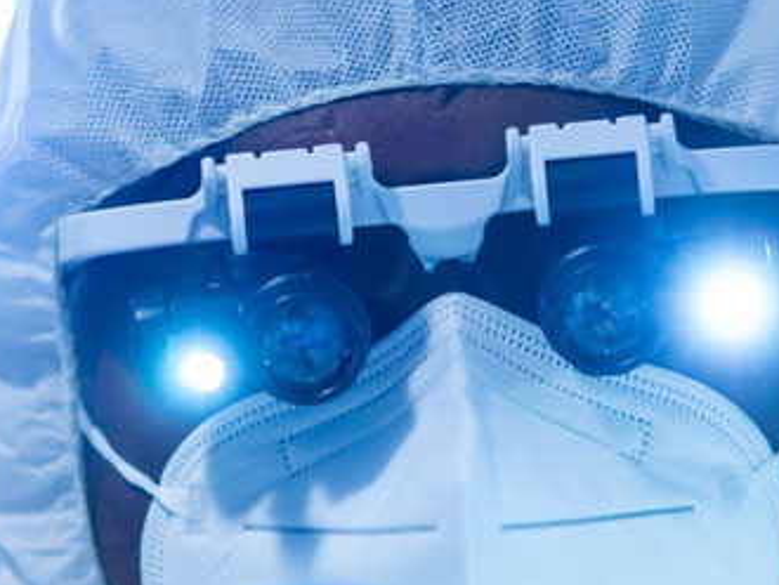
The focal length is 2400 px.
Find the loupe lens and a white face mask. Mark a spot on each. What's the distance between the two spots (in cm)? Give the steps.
Loupe lens: pixel (308, 336), depth ≈ 47.9 cm
White face mask: pixel (494, 543), depth ≈ 47.3 cm
Gap in the image plane ≈ 5.5 cm
Depth gap = 47.9 - 47.3 = 0.6 cm
Distance = sqrt(gap in the image plane^2 + depth gap^2) = sqrt(5.5^2 + 0.6^2) = 5.5 cm
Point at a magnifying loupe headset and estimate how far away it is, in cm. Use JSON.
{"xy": [499, 237], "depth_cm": 50.5}
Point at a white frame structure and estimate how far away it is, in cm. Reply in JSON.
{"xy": [435, 201], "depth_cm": 49.0}
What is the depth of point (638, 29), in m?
0.52
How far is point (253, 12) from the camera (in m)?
0.51
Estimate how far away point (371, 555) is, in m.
0.48
